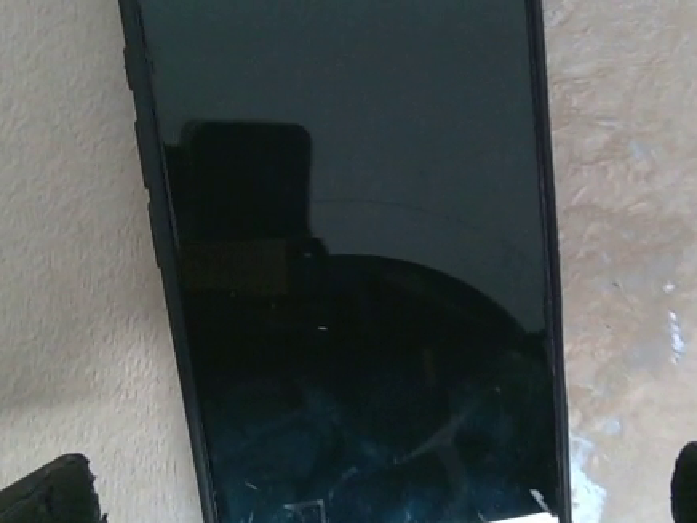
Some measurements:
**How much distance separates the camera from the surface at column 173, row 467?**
5 inches, roughly.

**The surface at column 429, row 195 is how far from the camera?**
I'd estimate 5 inches.

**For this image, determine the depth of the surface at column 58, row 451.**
Maybe 5 inches.

